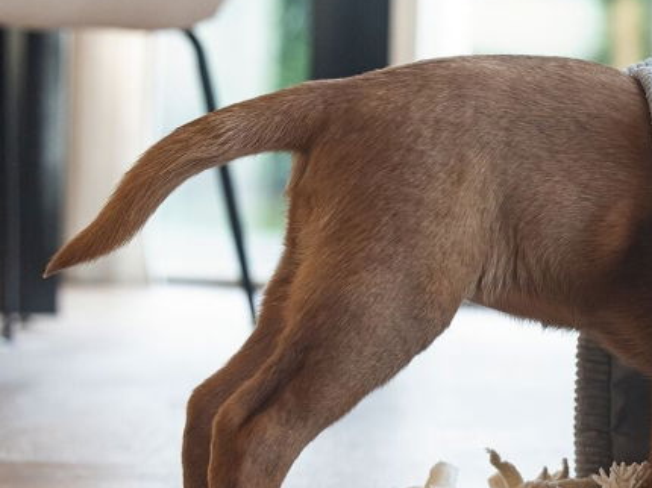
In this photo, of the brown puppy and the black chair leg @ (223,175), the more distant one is the black chair leg.
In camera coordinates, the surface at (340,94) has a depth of 1.59 m.
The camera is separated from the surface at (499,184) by 1.56 m.
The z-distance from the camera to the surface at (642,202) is 1.59 m.
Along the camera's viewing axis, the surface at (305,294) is 1.54 m out.
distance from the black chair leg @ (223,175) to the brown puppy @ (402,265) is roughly 1.15 m
